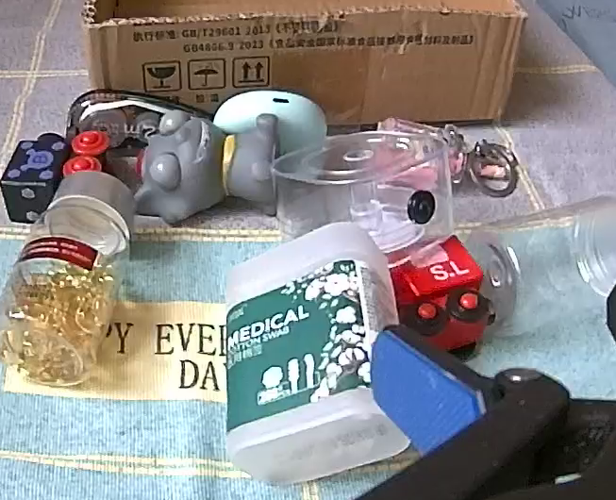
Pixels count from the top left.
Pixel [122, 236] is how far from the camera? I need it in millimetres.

297 mm

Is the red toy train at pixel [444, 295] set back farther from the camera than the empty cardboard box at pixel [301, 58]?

no

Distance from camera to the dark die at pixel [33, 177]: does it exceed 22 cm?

yes

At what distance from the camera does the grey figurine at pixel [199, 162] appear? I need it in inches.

12.8 in

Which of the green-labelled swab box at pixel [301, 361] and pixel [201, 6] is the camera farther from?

pixel [201, 6]

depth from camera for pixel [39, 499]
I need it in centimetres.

23.3 cm

